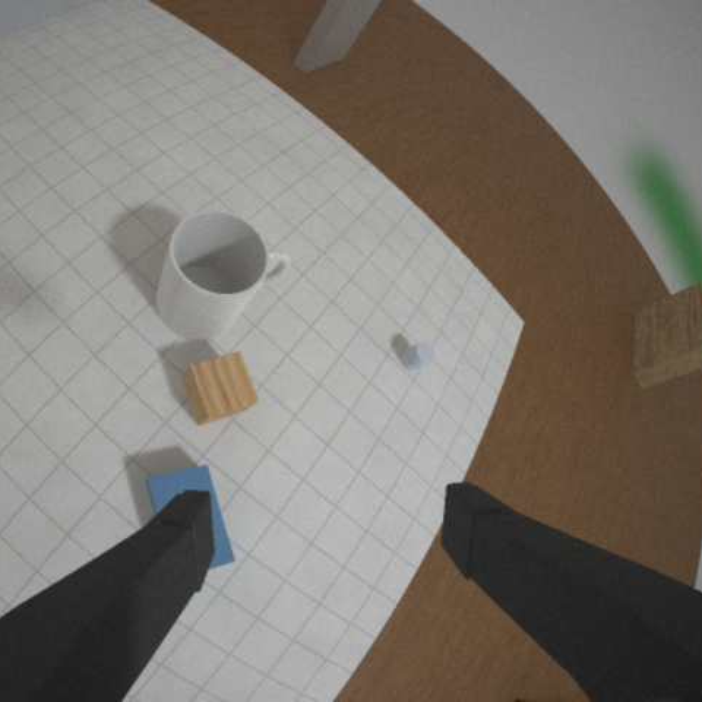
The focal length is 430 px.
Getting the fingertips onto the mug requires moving 9.0 cm to the left, 12.7 cm up and 30.6 cm forward.
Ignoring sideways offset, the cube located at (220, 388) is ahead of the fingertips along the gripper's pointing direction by 23.1 cm.
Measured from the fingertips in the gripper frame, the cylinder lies 12.8 cm to the right, 3.5 cm up and 34.7 cm forward.
